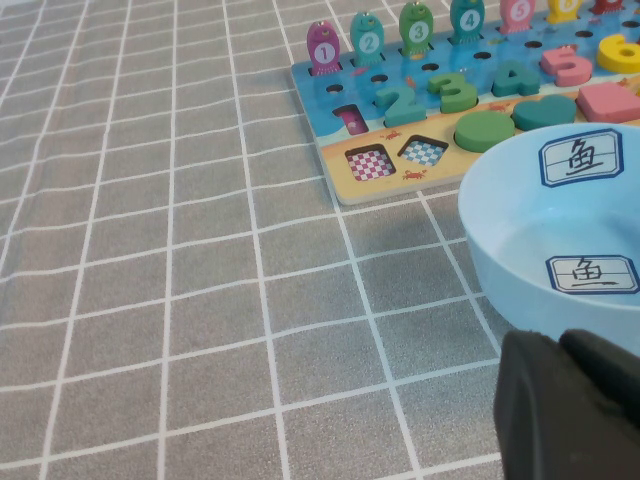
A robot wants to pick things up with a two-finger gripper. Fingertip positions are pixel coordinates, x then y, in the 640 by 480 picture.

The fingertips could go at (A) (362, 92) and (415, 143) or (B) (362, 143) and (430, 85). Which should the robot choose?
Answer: A

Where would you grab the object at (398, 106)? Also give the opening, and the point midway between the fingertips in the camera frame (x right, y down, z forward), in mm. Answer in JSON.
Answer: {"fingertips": [[387, 147], [409, 83]], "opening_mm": 78, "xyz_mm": [51, -87, 398]}

